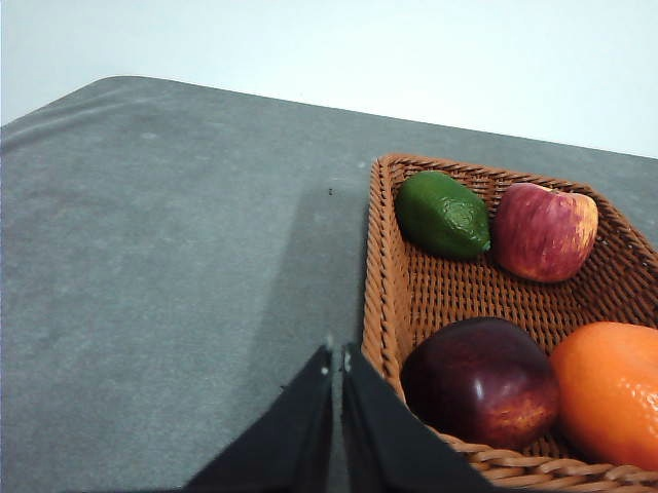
From where the picture was taken, the surface at column 302, row 337 is about 29 cm away.
The estimated distance from the surface at column 302, row 337 to the surface at column 515, row 191 is 19 cm.
From the viewpoint of this photo, the surface at column 38, row 254 is 33 cm away.
In this image, the depth of the surface at column 515, row 191 is roughly 35 cm.
Of the surface at column 330, row 396 and the surface at column 137, row 409, the camera is closer to the surface at column 330, row 396.
Of the surface at column 356, row 237 and the surface at column 83, row 348, the one in front from the camera's view is the surface at column 83, row 348.
